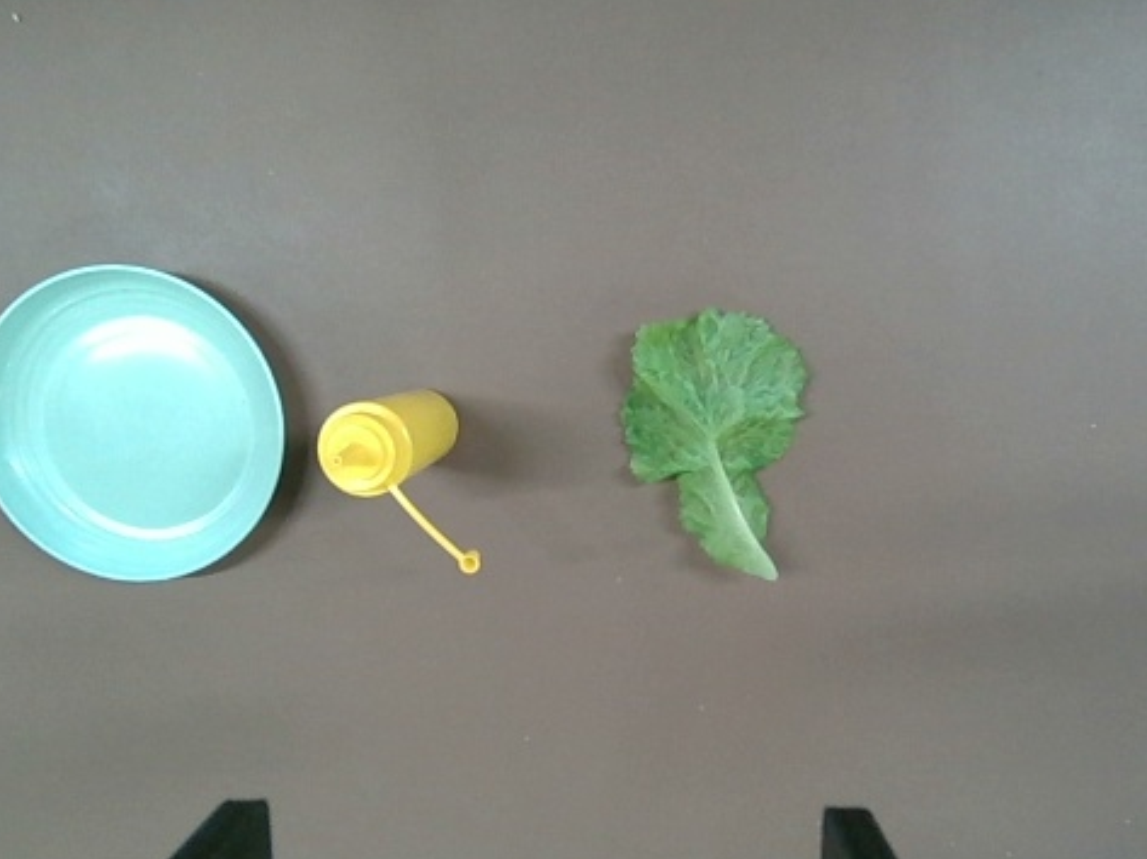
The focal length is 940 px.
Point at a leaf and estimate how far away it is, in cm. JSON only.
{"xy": [711, 411], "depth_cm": 58.5}
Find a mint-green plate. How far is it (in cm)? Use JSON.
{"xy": [129, 435], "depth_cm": 60.4}
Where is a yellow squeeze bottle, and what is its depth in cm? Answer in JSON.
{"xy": [377, 445], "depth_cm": 45.7}
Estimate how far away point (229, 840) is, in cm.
13.5
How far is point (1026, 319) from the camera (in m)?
0.59
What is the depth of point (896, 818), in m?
0.65
